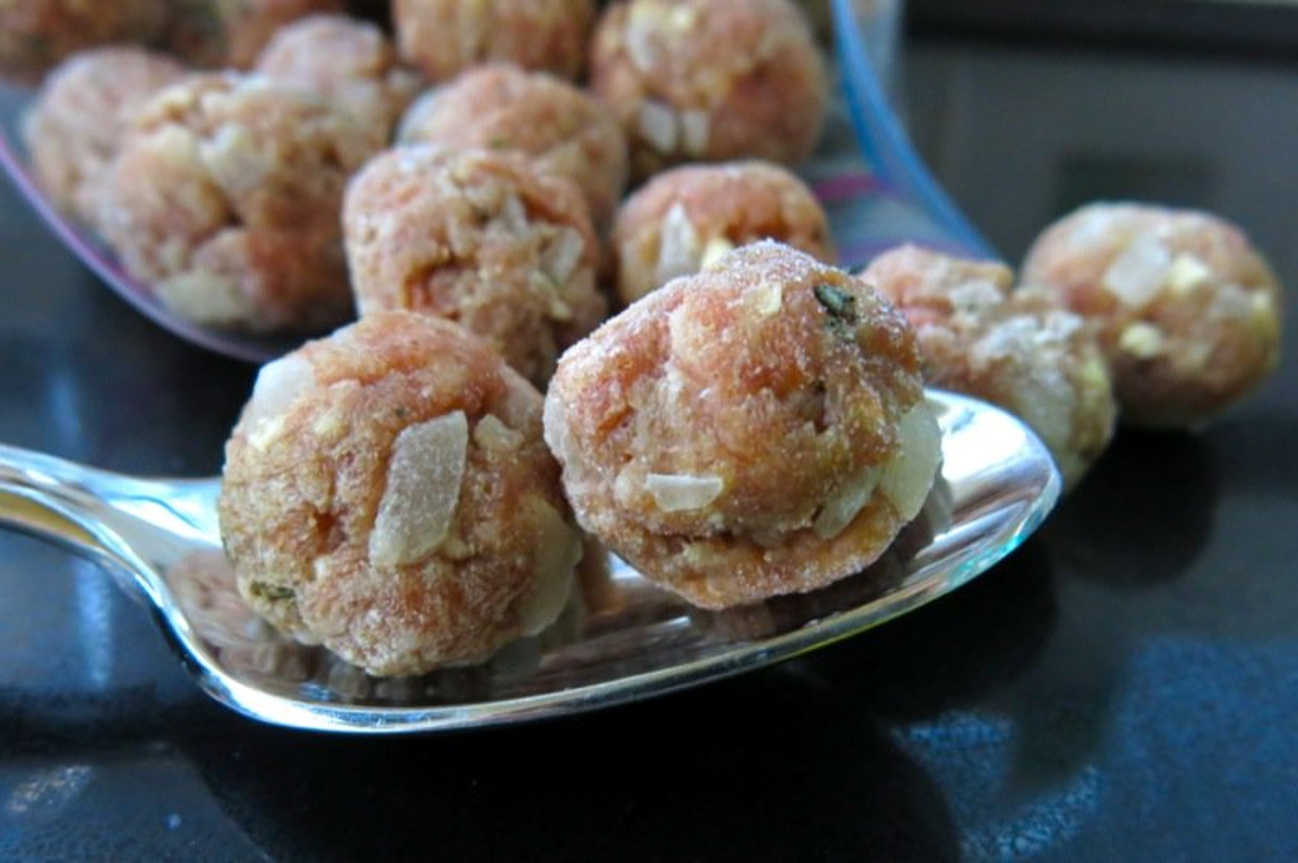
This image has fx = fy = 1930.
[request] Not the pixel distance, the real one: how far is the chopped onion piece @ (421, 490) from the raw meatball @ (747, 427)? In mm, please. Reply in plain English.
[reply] Between the chopped onion piece @ (421, 490) and the raw meatball @ (747, 427), the distance is 23mm.
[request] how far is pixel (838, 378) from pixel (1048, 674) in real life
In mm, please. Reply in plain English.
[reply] The distance from pixel (1048, 674) to pixel (838, 378) is 36mm.
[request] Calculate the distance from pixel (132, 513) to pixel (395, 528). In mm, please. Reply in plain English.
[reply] Going straight from pixel (132, 513) to pixel (395, 528) covers 30mm.
